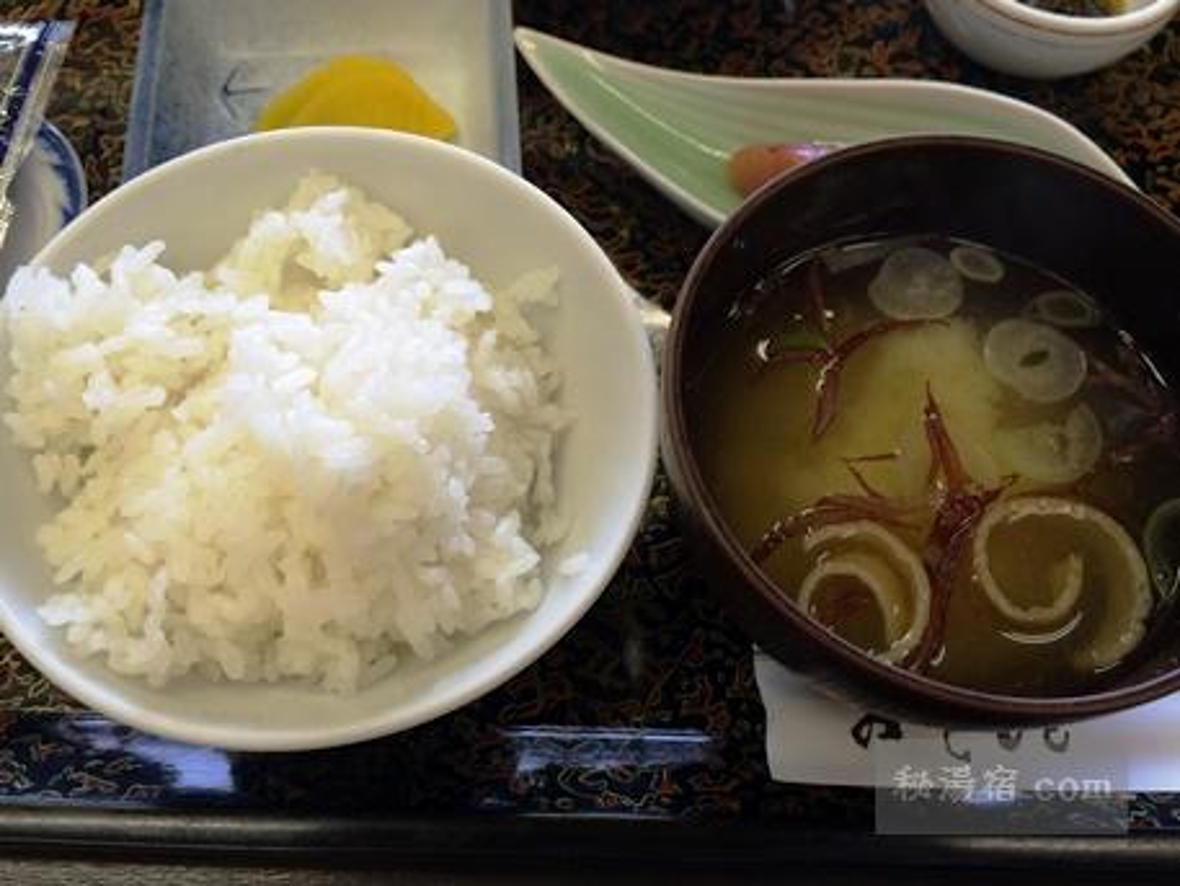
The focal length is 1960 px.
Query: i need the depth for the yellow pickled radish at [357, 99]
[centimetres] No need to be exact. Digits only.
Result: 47
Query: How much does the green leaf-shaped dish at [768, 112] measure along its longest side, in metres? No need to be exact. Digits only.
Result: 0.14
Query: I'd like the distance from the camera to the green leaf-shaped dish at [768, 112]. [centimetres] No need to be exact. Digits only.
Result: 46
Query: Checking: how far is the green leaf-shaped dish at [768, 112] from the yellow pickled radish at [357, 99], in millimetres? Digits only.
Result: 99
